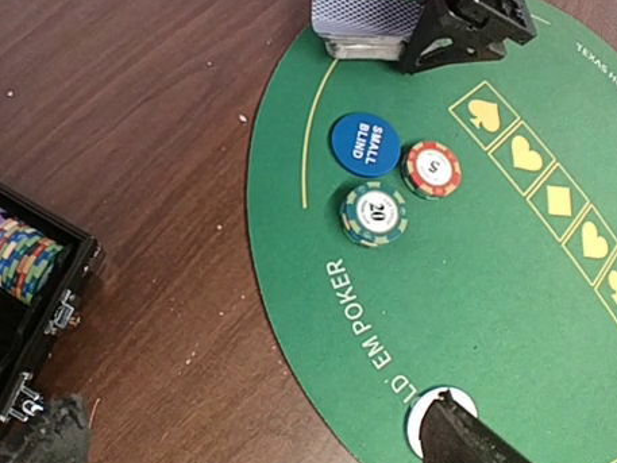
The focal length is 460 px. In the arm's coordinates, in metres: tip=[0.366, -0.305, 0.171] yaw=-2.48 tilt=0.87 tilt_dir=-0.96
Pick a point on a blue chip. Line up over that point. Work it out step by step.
Blue chip: at (365, 141)
Spot straight below the gripper: (242, 406)
Error right in the picture ≈ 0.080 m
Error up in the picture ≈ 0.167 m
Picture right, in the arm's axes = (cos(yaw), sin(yaw)) = (cos(-2.48), sin(-2.48)) = (-0.789, -0.614)
Picture up, in the arm's axes = (-sin(yaw), cos(yaw)) = (0.614, -0.789)
Move = error right * picture right + error up * picture up = 0.080 * (-0.789, -0.614) + 0.167 * (0.614, -0.789) = (0.039, -0.181) m
New position = tip + move = (0.366, -0.305) + (0.039, -0.181) = (0.405, -0.486) m
Length of the move = sqrt(0.039^2 + (-0.181)^2) = 0.185 m
Lined up to begin with (within 0.02 m)? 0.185 >= 0.02, so no
